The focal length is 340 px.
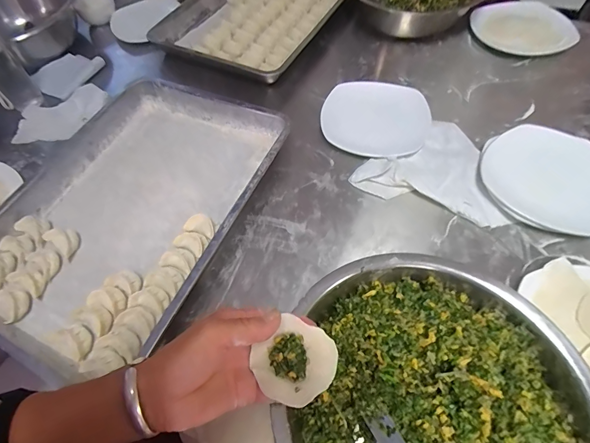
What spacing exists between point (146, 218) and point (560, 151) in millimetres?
658

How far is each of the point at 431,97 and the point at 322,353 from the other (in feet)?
1.798

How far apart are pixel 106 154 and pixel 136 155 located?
0.057 m

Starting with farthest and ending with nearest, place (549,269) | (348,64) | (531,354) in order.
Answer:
(348,64) > (549,269) > (531,354)

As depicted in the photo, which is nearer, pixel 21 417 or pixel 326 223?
pixel 21 417

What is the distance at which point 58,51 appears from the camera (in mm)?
771

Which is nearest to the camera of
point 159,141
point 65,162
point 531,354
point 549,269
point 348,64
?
point 531,354

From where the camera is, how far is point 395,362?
1.081 feet

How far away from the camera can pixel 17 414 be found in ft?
0.788

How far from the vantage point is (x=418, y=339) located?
342 mm

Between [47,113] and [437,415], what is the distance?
0.847 meters

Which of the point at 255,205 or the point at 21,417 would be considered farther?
the point at 255,205

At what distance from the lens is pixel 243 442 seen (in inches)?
14.02

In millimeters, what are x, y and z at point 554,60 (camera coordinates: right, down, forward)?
(507, -319, 742)

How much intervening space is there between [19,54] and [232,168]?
60.9 cm

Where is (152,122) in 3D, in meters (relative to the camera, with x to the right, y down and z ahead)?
(-0.287, -0.199, 0.657)

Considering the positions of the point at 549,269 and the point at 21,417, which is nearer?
the point at 21,417

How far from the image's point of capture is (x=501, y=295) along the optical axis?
38.2cm

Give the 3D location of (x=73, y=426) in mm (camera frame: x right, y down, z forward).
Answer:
(-162, 150, 234)

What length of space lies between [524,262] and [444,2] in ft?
1.854

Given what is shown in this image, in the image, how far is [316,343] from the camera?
31.5cm

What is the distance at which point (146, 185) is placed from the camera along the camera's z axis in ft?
1.883

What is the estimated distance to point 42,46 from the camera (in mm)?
722
